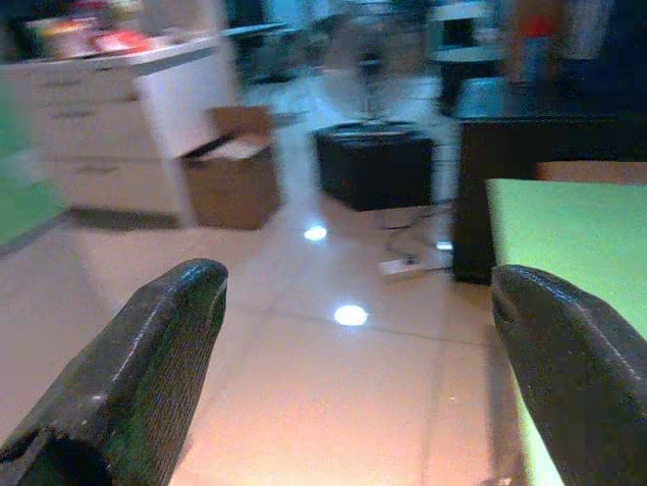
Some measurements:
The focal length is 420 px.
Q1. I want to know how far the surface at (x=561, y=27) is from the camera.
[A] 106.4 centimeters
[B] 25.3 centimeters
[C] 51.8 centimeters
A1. [A]

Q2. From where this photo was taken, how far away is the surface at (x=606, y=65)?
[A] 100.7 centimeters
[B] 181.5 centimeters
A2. [A]

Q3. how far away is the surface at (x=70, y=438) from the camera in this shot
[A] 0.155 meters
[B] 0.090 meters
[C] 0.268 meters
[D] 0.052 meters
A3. [D]

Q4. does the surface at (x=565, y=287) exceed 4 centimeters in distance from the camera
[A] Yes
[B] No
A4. [A]

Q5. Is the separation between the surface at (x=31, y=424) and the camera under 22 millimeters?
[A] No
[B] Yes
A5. [A]

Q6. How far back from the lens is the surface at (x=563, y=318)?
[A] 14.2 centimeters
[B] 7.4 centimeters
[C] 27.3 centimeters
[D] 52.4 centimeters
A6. [B]

